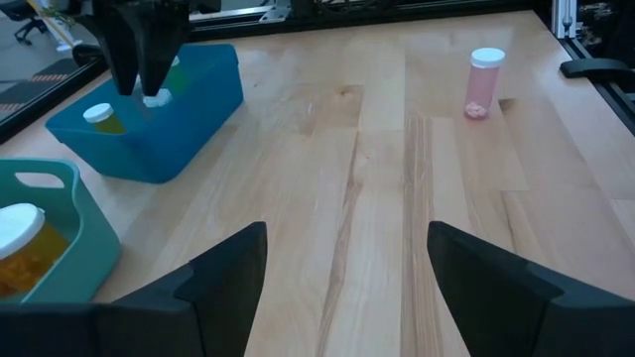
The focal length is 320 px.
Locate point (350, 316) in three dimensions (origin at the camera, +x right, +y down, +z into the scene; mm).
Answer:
(19, 82, 195)

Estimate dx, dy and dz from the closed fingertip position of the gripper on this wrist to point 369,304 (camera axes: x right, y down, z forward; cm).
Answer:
(2.0, 5.7, 8.8)

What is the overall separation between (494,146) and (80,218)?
1.065 ft

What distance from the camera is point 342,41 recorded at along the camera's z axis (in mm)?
506

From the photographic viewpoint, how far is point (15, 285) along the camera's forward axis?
20.2cm

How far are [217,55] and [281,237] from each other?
0.267 meters

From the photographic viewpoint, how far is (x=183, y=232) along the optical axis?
266 millimetres

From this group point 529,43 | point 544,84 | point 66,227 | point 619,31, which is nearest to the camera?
point 66,227

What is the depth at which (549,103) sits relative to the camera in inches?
12.31

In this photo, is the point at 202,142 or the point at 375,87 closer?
the point at 202,142

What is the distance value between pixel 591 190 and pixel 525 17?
35.4cm

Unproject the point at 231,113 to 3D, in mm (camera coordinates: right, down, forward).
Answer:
(-109, -84, 394)

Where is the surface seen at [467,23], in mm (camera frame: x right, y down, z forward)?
(222, -238, 479)

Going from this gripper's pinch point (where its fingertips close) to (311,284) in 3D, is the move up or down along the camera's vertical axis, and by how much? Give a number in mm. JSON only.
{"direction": "down", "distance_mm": 49}

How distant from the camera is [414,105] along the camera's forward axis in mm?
345

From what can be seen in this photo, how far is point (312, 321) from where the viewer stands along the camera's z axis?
19.6cm

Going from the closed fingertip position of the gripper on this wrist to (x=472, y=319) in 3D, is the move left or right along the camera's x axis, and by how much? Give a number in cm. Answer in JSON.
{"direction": "right", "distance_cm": 2.9}

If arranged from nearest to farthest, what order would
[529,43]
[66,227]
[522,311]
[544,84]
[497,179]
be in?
[522,311] → [497,179] → [66,227] → [544,84] → [529,43]

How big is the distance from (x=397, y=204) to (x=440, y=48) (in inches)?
11.44

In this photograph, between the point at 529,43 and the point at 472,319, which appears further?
the point at 529,43

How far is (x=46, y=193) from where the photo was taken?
0.822ft

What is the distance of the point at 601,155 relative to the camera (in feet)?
0.836

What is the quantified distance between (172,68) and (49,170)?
204mm

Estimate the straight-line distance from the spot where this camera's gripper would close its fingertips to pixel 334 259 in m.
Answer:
0.121

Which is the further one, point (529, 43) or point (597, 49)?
point (597, 49)

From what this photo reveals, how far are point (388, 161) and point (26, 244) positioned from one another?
26.6 centimetres

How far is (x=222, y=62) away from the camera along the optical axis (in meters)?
0.358
